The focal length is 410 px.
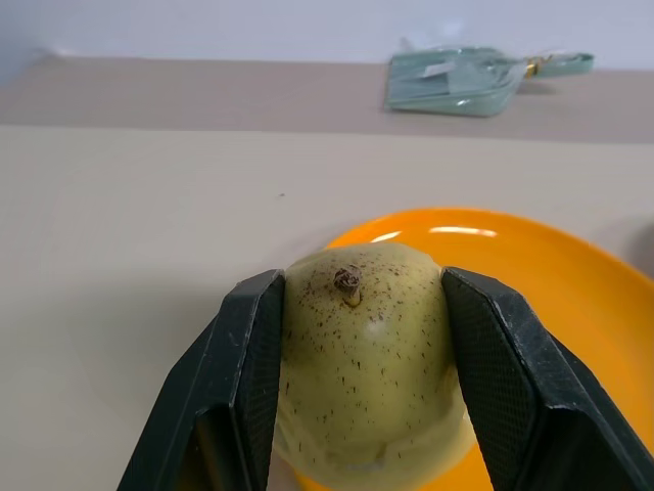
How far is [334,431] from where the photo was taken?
3.45 inches

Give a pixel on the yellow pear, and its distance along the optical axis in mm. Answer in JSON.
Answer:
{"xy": [368, 358], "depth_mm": 85}

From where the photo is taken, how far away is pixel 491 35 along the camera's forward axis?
1.541 feet

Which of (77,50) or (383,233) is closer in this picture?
(383,233)

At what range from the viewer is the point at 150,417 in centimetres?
6.1

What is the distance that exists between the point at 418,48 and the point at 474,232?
33.6cm

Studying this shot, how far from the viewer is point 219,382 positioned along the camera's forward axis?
62 mm

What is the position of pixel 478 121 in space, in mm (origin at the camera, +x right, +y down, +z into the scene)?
(143, -119, 380)

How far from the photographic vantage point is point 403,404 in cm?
8.6

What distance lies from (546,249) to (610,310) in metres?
0.044

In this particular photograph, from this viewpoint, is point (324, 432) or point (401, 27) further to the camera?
point (401, 27)

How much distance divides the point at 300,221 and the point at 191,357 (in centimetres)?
19.2

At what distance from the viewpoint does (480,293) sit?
0.257ft

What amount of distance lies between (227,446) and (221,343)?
1.6 cm

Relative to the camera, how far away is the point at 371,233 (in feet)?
0.731

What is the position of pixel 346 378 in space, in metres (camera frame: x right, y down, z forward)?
(0.004, 0.028, 0.085)

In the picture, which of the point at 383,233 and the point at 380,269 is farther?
the point at 383,233

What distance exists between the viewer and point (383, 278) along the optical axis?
94 mm
